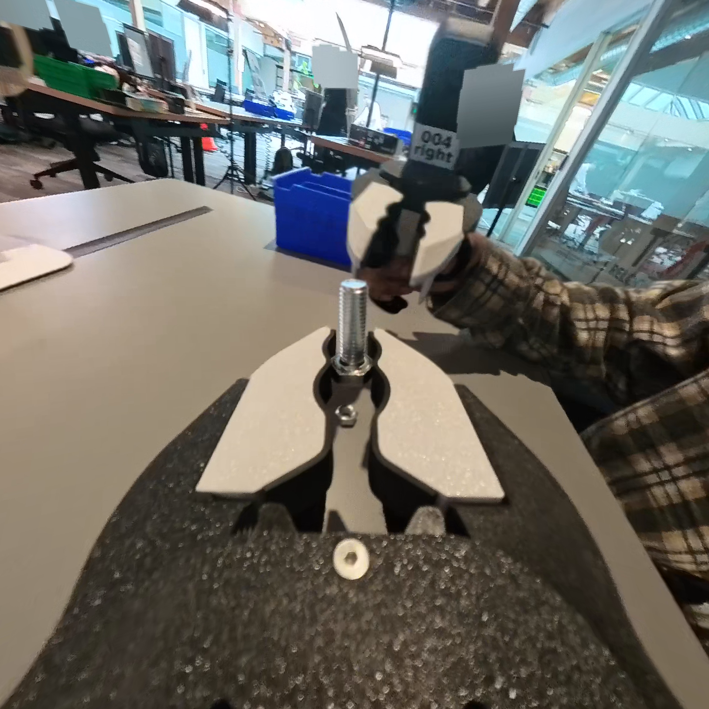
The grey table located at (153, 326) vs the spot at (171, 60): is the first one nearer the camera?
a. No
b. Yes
b
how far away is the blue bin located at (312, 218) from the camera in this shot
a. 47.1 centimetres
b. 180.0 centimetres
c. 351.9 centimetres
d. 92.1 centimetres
a
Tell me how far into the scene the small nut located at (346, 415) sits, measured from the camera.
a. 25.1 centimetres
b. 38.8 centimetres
a
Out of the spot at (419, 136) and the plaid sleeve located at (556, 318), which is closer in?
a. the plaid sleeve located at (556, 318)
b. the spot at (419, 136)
b
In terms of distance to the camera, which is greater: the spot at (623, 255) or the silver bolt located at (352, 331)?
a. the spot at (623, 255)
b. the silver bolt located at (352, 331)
a
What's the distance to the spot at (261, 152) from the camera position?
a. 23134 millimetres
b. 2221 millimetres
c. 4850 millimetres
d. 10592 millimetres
c
